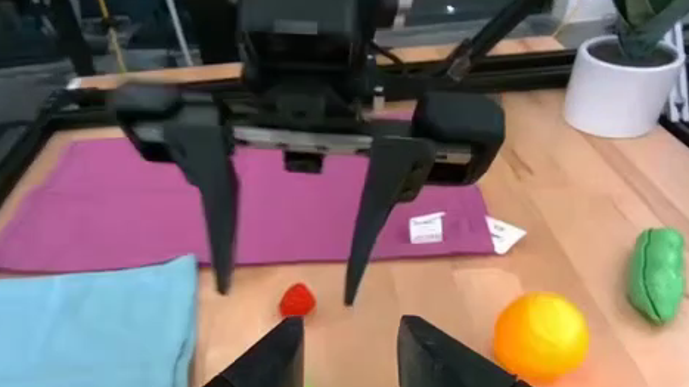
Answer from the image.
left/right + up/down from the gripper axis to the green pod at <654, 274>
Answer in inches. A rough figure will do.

You'd move 9 inches right and 3 inches down.

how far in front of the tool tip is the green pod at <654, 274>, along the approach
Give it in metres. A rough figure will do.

Close to 0.21 metres.

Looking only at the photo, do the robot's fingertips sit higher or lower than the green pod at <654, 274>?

The robot's fingertips are lower in the photo.

